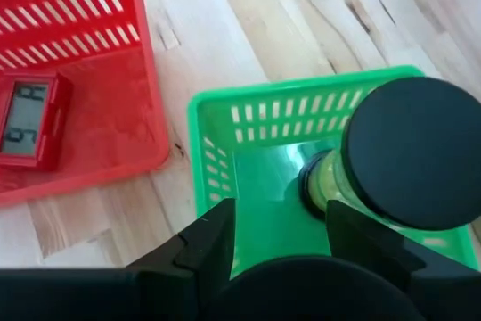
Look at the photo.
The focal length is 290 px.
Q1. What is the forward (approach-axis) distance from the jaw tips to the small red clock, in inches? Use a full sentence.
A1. The forward distance from the fingertips along the gripper's axis to the small red clock is 3.2 inches.

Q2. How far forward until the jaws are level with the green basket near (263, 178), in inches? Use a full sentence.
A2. To be level with the green basket, the gripper must still advance 2.8 inches.

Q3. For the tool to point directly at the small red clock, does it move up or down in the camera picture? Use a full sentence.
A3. In the wrist camera image, pointing straight at the small red clock requires the gripper to move up.

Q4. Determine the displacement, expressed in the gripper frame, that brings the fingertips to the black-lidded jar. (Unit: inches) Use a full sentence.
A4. To land the fingertips on the black-lidded jar, translate the gripper 1.4 inches to the right, 1.2 inches up and 0.8 inches back.

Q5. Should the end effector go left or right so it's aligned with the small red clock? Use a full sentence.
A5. For alignment with the small red clock, the direction of travel is left.

